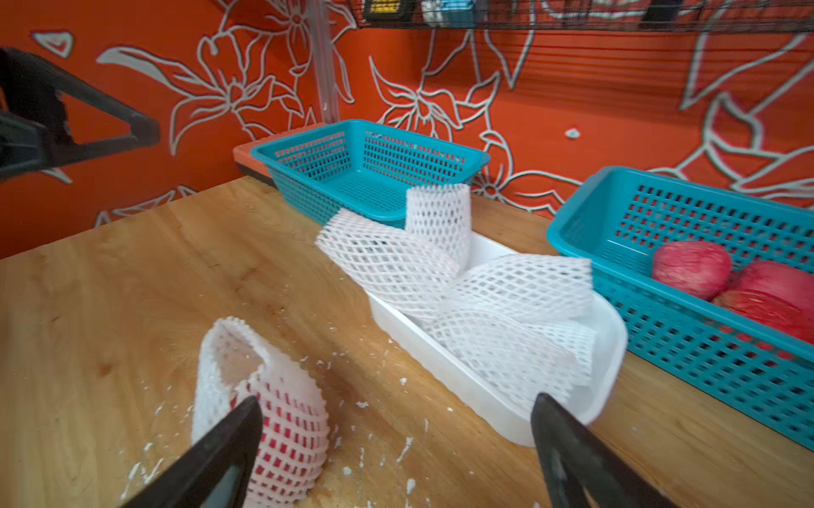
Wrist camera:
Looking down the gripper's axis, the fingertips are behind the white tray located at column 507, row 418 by 7.8 centimetres.
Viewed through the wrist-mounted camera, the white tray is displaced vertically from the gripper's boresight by 11.8 centimetres down.
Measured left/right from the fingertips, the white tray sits 8.2 centimetres right.
